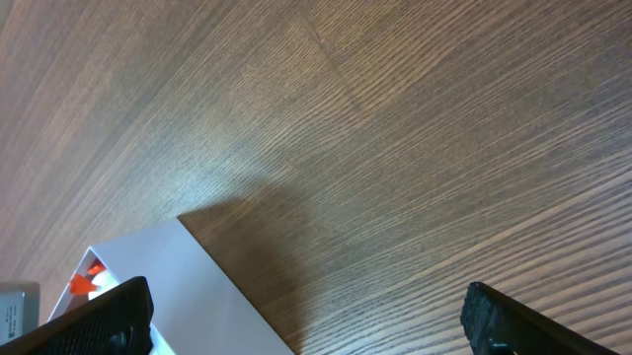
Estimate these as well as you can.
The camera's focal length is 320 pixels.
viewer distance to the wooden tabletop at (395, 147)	24 centimeters.
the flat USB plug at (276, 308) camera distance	Not visible.
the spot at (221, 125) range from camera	30 centimeters.
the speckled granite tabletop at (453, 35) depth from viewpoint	Not in view.
